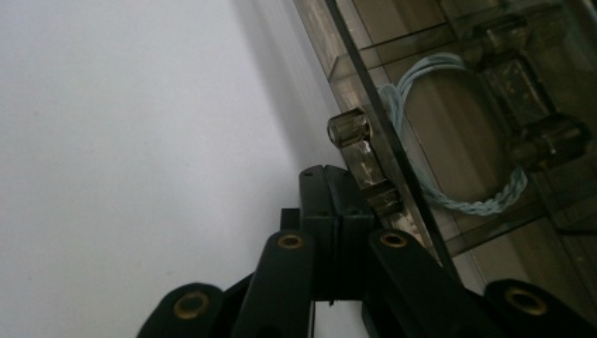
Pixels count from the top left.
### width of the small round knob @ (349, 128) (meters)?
0.012m or so.

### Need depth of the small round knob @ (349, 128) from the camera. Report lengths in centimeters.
About 8.5cm.

